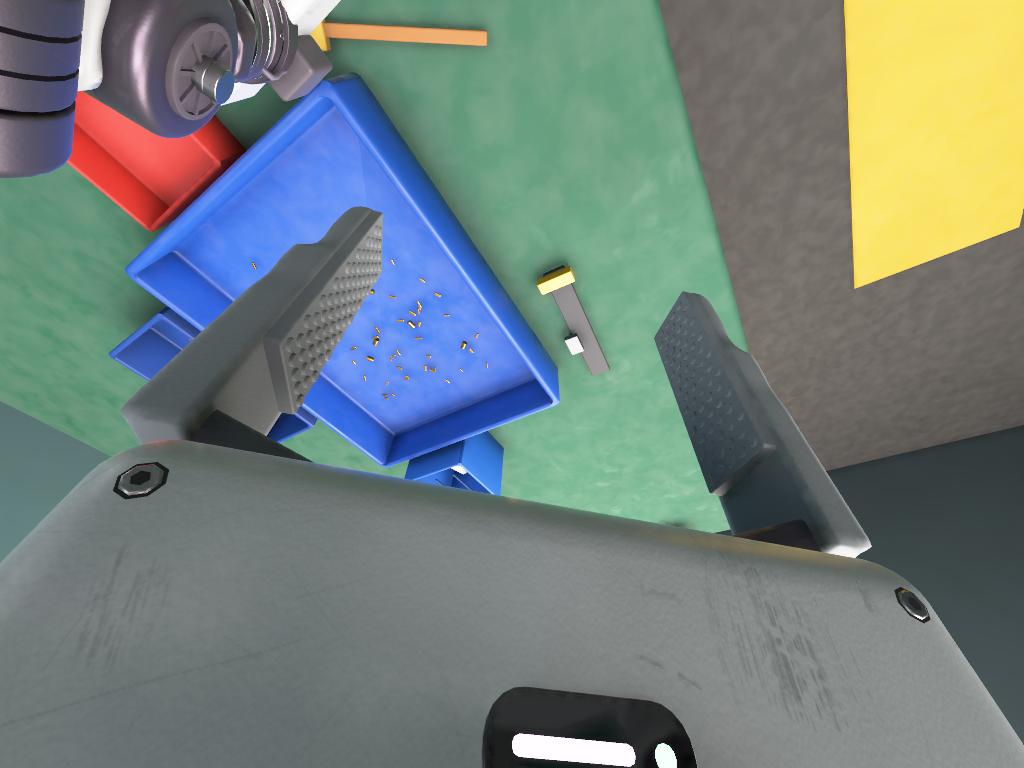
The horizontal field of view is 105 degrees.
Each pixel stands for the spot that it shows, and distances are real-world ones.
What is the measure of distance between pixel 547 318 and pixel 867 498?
7.039 feet

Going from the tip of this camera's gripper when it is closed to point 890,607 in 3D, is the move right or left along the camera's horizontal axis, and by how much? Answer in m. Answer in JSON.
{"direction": "right", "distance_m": 0.042}

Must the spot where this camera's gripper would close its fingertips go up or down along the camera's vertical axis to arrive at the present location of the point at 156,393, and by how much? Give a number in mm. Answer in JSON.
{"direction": "down", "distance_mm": 38}

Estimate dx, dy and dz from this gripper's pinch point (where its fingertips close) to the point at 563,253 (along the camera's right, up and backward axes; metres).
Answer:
(0.067, 0.151, -0.429)

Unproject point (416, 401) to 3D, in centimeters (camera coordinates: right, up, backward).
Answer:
(-18.7, -3.4, -77.6)

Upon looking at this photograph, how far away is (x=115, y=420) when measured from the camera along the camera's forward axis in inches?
34.56

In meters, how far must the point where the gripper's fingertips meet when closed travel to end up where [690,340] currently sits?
0.06

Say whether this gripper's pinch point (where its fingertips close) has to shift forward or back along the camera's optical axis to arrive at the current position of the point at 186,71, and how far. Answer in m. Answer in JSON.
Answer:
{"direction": "forward", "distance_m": 0.025}

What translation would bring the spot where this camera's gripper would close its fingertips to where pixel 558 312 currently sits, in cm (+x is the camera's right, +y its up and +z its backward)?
(6.8, 7.9, -49.6)

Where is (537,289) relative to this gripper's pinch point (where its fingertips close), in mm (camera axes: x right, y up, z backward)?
(32, 109, -470)

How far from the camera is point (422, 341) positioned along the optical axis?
2.214 ft

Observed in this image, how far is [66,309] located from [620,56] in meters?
0.94

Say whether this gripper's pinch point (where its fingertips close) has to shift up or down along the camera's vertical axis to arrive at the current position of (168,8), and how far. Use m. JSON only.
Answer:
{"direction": "up", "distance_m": 0.103}

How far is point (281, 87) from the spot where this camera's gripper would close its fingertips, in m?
0.25

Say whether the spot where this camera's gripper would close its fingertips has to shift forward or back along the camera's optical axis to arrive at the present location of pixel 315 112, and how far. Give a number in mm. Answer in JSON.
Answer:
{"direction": "forward", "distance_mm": 274}

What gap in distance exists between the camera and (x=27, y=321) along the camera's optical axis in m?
0.70

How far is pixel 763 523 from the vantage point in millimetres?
90

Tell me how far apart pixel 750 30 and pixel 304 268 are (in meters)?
1.31

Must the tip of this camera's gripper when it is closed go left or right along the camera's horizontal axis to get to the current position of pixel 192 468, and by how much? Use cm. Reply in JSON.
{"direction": "left", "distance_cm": 4.2}

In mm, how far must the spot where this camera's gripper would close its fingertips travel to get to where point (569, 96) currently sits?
422
